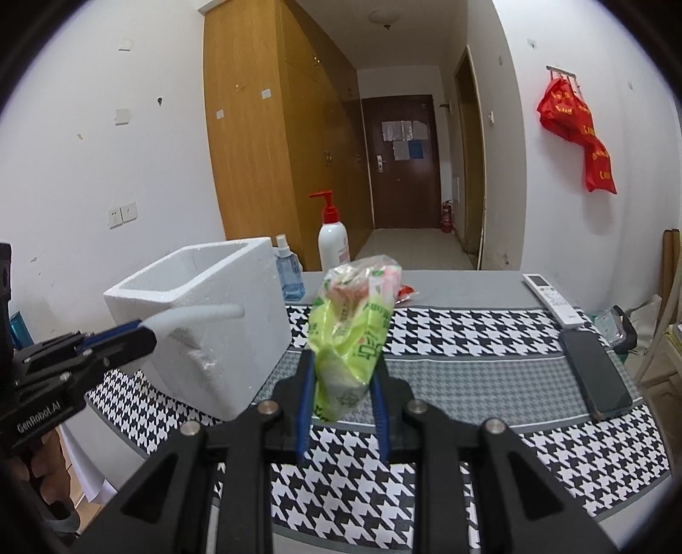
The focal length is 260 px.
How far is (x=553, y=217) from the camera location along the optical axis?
3.181ft

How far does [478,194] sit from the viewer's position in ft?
7.53

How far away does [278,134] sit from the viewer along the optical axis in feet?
4.18

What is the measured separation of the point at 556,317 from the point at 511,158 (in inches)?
49.15

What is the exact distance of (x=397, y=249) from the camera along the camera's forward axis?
298.7cm

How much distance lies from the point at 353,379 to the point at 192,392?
23.6 centimetres

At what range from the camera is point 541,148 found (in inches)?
33.15

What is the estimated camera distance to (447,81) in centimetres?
226.4

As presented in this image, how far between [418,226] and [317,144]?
7.948 feet

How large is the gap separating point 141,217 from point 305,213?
991mm

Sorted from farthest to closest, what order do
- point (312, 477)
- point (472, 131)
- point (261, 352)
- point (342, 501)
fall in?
point (472, 131) > point (261, 352) > point (312, 477) > point (342, 501)

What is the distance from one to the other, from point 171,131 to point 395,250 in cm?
252.9

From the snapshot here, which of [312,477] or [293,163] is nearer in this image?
[312,477]

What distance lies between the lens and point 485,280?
483mm

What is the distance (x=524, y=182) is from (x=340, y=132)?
1.86 m

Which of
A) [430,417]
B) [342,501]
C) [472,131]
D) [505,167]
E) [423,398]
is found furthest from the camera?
[472,131]

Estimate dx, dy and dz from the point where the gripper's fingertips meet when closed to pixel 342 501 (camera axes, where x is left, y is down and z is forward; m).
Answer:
(0.001, 0.141, 0.037)

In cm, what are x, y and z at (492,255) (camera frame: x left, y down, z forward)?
(-110.4, -25.6, 166.6)

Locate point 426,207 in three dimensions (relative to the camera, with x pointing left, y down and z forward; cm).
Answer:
(-125.9, -122.0, 357.6)

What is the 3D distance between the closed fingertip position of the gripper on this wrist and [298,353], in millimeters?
245

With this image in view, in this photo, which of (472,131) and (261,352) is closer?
(261,352)

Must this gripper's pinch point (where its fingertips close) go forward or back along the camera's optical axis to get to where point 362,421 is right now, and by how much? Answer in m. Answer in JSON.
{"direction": "forward", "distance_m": 0.116}

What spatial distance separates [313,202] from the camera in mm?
1699

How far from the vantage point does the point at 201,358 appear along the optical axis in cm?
20.9

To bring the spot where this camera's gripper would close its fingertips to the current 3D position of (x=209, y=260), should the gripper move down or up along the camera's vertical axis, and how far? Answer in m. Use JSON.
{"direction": "up", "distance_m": 0.081}

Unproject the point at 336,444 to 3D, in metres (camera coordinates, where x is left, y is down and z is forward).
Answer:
(0.005, 0.150, 0.224)

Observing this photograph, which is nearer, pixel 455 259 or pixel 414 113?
pixel 455 259
